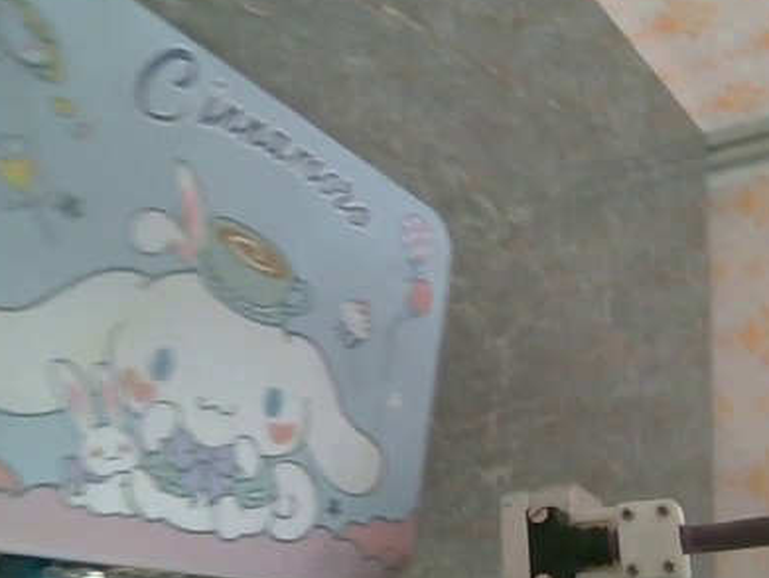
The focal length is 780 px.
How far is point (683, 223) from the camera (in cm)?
69.2
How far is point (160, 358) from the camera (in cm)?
18.2
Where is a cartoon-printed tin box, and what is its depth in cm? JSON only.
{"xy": [113, 316], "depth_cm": 17.3}
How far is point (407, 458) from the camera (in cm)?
24.8
